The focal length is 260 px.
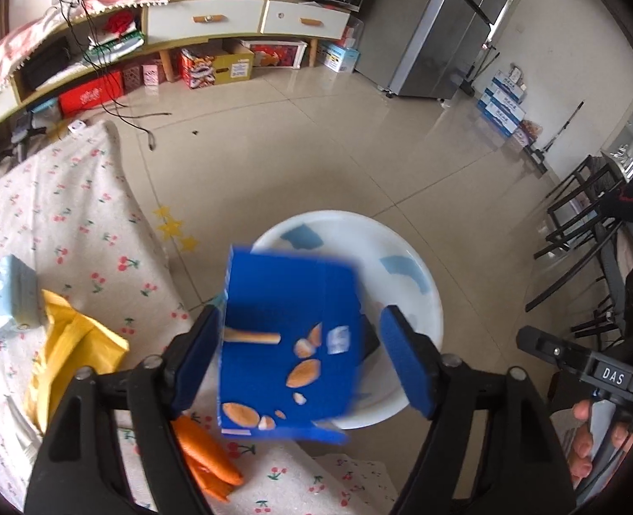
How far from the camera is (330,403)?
0.355ft

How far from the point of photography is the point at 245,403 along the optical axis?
0.101 m

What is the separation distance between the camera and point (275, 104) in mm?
832

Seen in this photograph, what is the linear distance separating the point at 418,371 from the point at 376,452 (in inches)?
19.81

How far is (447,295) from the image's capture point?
64.0 cm

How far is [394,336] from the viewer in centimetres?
9.7

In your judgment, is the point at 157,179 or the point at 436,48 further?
the point at 436,48

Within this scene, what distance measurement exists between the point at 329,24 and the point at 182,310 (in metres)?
1.368

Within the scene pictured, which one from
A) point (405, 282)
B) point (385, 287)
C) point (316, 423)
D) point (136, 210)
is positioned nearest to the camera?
point (316, 423)

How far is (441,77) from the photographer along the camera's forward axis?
3.939ft

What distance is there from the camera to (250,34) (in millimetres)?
742

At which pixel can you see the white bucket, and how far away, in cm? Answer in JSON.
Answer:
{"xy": [428, 298], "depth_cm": 22.8}

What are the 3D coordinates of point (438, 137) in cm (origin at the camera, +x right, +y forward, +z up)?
(64.4, 112.3, 60.5)

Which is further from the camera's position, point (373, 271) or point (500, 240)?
point (500, 240)

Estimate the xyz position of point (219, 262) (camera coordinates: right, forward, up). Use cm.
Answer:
(-19.9, 50.3, -1.1)

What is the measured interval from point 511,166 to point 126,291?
215.2 centimetres

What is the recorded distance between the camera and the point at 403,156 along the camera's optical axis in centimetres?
90.0

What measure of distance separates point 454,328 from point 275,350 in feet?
2.086
